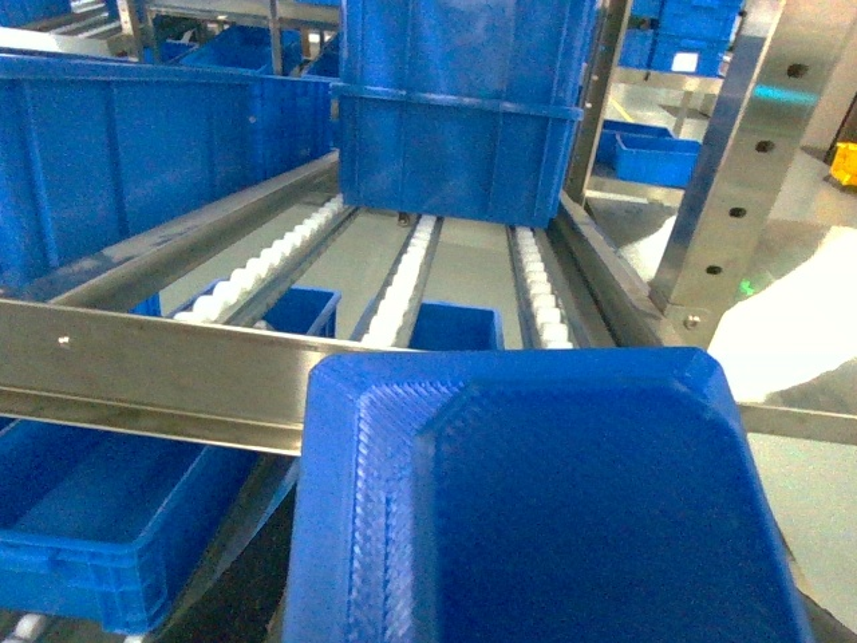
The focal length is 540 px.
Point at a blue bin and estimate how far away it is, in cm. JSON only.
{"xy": [459, 117], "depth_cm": 74.6}
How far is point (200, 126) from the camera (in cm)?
64.8
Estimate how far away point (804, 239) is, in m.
0.99
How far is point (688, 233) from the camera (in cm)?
43.4
